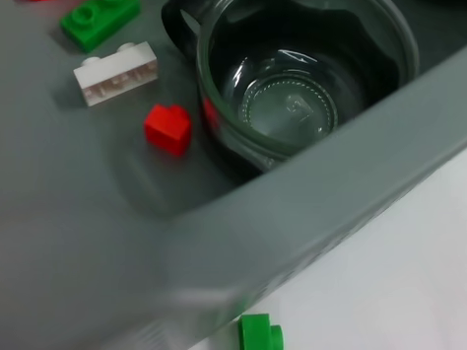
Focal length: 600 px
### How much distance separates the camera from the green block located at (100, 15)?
25 cm

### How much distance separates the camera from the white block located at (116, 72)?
24 cm

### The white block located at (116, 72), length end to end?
3 cm

